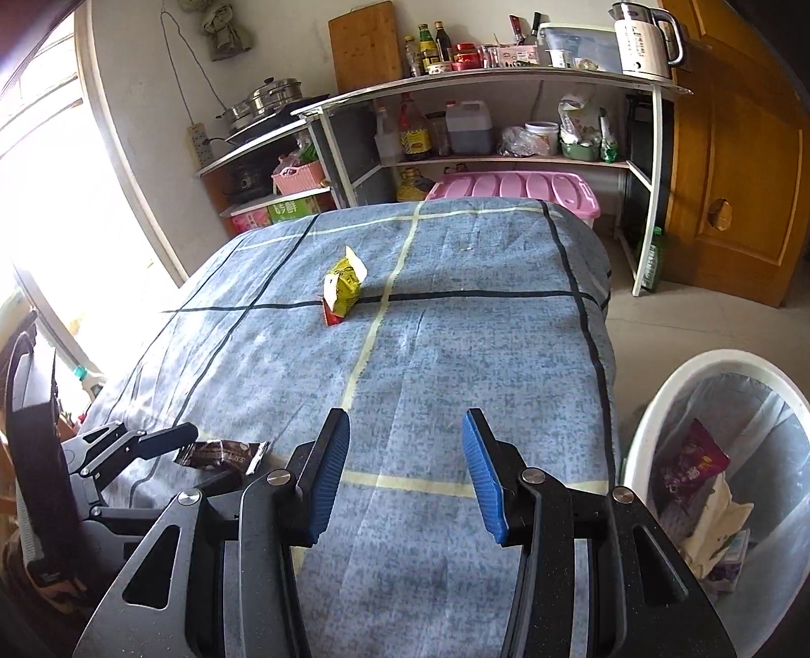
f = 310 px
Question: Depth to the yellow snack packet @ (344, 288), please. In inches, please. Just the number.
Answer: 10.2

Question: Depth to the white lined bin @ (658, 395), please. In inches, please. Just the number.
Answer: 5.4

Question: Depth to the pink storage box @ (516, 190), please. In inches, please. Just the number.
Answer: 33.3

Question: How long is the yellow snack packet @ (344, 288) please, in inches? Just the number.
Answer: 2.2

